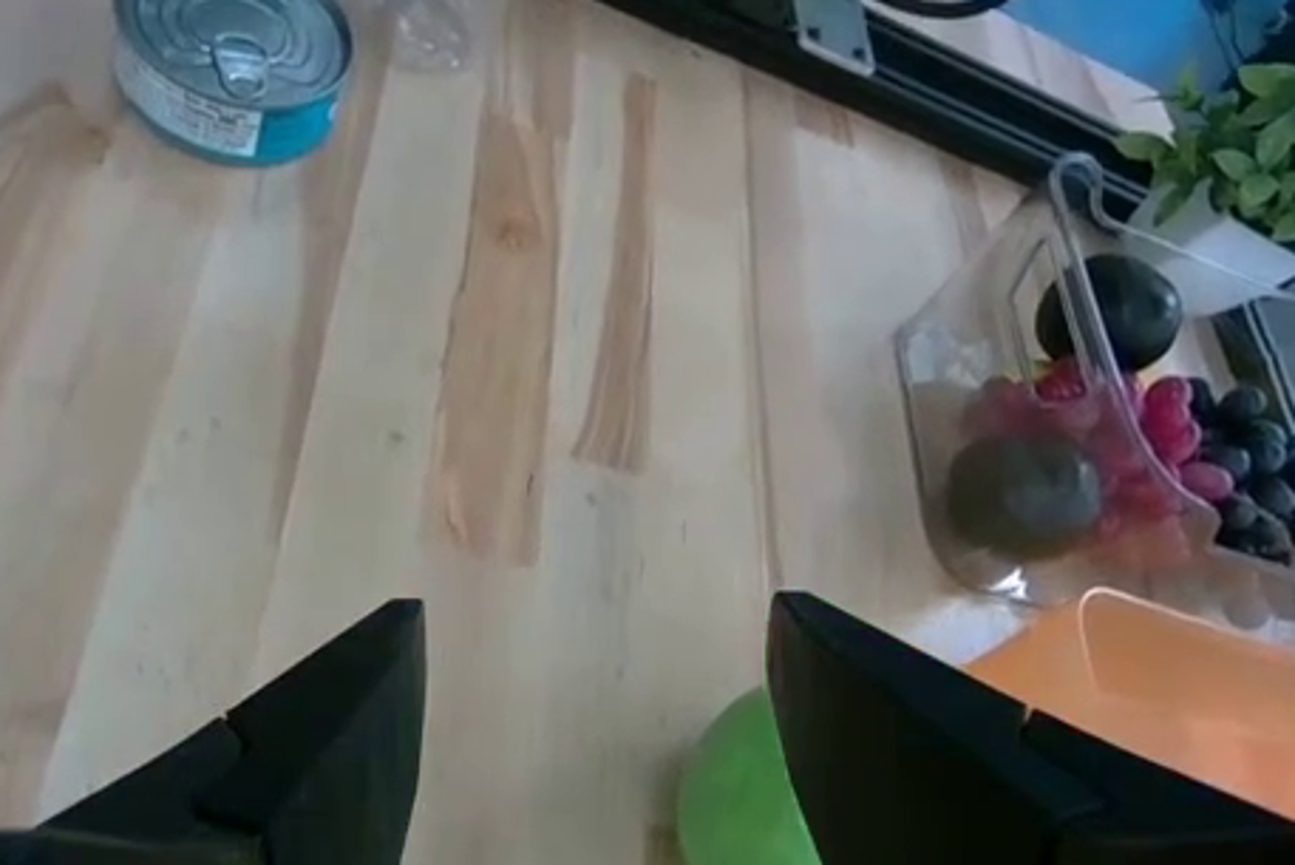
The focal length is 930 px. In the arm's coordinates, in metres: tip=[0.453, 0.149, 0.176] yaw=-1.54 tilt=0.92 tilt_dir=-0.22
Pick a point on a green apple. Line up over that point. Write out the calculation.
Green apple: pixel (755, 832)
Going straight down, the gripper lands at: (364, 858)
Gap right in the picture ≈ 0.097 m
Gap up in the picture ≈ 0.005 m
Picture right, in the arm's axes = (cos(yaw), sin(yaw)) = (cos(-1.54), sin(-1.54)) = (0.031, -1.000)
Picture up, in the arm's axes = (-sin(yaw), cos(yaw)) = (1.000, 0.031)
Move = gap right × picture right + gap up × picture up = 0.097 × (0.031, -1.000) + 0.005 × (1.000, 0.031) = (0.008, -0.097) m
Target = tip + move = (0.453, 0.149) + (0.008, -0.097) = (0.461, 0.052) m
Distance to move = √(0.008² + (-0.097)²) = 0.097 m
Already lined up (within 0.02 m)? 0.097 ≥ 0.02, so no
